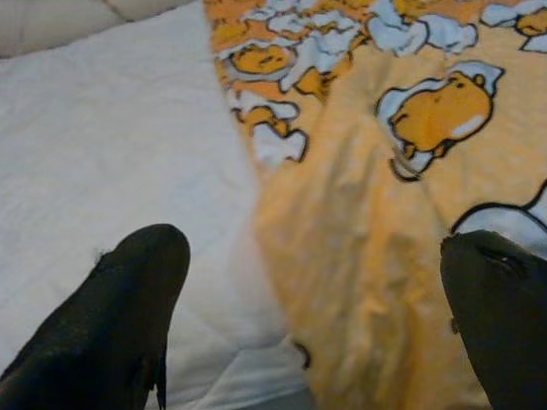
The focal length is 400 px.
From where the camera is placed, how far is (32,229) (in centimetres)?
50.6

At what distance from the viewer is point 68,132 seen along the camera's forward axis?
70.2 cm

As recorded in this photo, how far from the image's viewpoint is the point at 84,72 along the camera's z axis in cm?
93.3

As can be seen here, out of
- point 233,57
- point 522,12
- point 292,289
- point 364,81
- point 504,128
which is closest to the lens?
point 292,289

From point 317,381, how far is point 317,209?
15.7cm

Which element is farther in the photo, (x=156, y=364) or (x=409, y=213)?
(x=409, y=213)

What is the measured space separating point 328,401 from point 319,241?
15.7 cm

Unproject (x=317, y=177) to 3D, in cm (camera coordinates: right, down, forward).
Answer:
(3.9, -2.4, 36.6)

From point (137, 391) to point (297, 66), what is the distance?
0.635m

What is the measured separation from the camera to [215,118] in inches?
24.25

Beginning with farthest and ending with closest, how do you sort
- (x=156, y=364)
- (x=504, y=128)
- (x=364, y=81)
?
(x=364, y=81) > (x=504, y=128) > (x=156, y=364)

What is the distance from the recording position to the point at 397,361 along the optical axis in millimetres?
366

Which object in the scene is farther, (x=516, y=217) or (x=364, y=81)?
(x=364, y=81)

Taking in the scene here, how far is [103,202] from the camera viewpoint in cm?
51.7

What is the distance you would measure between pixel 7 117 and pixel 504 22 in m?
0.915

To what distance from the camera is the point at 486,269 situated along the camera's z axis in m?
0.080

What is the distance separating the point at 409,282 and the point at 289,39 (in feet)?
1.879

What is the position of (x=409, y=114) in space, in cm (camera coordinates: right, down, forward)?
(15.9, -10.6, 47.3)

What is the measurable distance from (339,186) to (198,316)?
179 mm

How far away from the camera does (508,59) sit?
52.0 cm

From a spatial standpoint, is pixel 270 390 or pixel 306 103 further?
pixel 306 103

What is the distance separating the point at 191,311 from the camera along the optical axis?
38.2 cm

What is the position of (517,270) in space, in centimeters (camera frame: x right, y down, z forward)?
(4.5, 1.2, 7.4)
